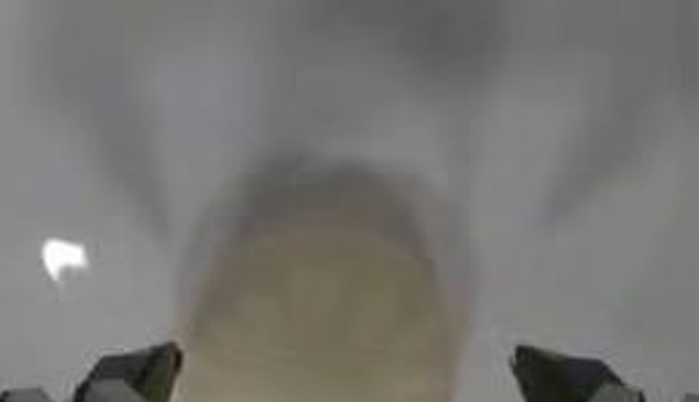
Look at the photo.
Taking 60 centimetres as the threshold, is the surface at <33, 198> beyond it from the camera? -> No
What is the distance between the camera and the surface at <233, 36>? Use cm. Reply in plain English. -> About 25.7 centimetres from the camera.
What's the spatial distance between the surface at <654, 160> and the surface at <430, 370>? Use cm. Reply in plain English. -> 9.6 centimetres
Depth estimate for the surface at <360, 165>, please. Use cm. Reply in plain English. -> The depth is 26.8 centimetres.
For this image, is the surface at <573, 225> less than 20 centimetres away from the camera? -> No
